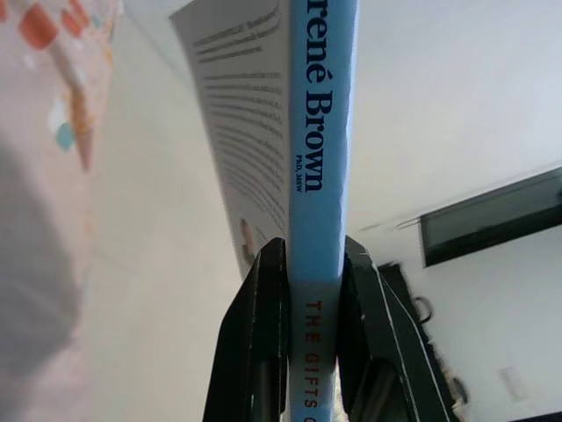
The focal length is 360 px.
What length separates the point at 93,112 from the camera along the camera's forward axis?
0.330m

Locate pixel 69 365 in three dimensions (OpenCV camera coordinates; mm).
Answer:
(-137, 99, 229)

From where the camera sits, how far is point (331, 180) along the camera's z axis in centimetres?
6.9

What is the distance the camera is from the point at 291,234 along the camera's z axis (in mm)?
73

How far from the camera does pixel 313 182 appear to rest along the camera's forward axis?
0.069 metres

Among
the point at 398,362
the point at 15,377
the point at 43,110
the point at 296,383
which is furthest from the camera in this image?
the point at 43,110

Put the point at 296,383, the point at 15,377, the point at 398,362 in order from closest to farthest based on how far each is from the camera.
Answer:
1. the point at 398,362
2. the point at 296,383
3. the point at 15,377

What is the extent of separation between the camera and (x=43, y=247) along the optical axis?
0.722ft

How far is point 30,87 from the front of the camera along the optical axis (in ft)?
0.805

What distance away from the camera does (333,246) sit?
0.073m

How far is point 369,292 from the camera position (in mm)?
75

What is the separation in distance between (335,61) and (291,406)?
8.0 centimetres

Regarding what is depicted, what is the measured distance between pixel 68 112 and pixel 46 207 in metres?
0.096

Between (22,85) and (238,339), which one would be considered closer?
(238,339)

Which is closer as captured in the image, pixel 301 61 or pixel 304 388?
pixel 301 61

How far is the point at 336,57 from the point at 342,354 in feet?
0.198

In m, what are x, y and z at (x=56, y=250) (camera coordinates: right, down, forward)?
(-0.149, 0.026, 0.234)

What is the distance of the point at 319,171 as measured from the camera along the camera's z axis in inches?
2.70

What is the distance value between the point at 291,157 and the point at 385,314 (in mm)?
36

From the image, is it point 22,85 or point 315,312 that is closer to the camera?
point 315,312

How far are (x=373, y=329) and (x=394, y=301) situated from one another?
0.42 inches

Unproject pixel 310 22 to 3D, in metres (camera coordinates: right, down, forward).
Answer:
(0.004, -0.032, 0.062)
